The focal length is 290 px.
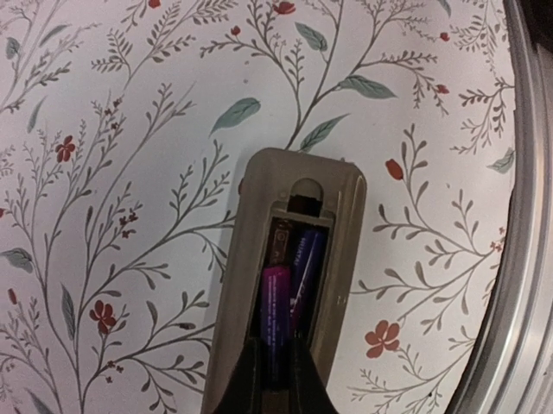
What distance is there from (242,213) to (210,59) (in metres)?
0.09

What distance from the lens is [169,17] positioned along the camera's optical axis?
5.52 inches

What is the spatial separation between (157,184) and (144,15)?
0.11 m

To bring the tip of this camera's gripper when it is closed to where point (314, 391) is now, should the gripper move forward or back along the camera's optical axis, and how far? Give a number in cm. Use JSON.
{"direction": "back", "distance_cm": 3.1}

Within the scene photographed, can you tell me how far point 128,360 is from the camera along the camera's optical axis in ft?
0.38

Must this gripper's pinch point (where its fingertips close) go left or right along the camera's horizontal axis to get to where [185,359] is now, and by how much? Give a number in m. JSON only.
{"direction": "left", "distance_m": 0.040}

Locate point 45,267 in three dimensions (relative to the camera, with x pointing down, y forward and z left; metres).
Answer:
(0.034, 0.119, 0.119)

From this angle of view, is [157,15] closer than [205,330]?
No

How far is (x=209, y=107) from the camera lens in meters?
0.13

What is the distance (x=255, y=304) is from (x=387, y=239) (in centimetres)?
6.7

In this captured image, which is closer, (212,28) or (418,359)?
(418,359)

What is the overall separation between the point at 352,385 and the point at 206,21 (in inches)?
7.94

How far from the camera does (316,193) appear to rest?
0.11m

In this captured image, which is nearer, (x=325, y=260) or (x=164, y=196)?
(x=325, y=260)

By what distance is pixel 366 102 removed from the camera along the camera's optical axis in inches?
5.33

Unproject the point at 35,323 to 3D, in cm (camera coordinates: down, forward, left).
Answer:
(6.6, 11.4, 12.9)

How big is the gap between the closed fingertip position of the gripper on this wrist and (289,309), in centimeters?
1.7

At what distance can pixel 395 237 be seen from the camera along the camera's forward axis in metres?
0.13

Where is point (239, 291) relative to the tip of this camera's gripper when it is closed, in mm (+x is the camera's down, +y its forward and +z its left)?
(-21, 7, 13)

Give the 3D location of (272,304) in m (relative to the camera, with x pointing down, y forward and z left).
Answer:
(0.034, 0.094, 0.001)

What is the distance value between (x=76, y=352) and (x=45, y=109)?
0.448 ft

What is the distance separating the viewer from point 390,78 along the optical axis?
0.14 m

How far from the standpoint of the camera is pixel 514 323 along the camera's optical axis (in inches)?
4.77

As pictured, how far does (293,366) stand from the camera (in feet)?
0.25

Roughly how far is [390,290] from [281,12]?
0.16 m
